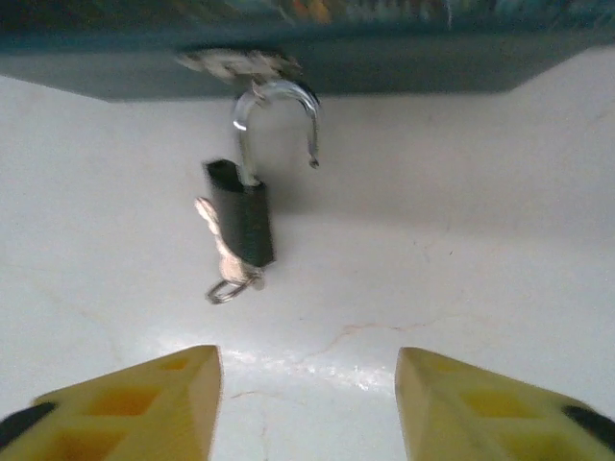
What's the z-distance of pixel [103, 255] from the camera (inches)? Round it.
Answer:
Around 6 in
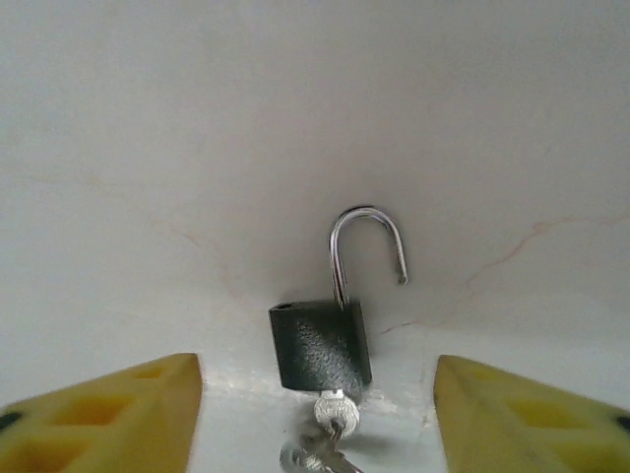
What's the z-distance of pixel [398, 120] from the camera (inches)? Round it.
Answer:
Around 5 in
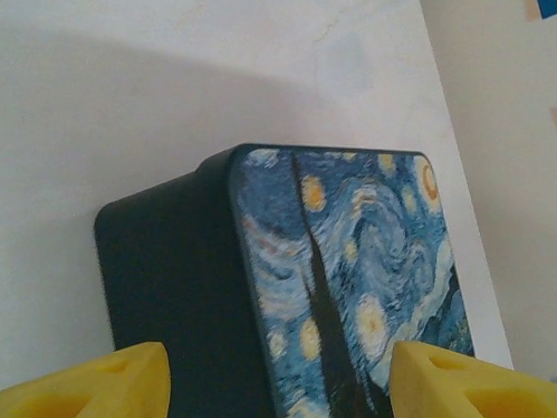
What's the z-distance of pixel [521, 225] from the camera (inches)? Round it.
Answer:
Around 24 in
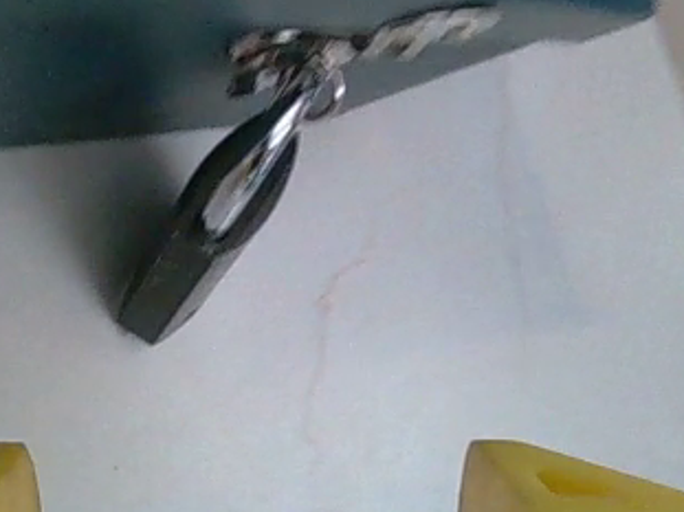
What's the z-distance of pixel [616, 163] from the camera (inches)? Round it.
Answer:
Around 15 in
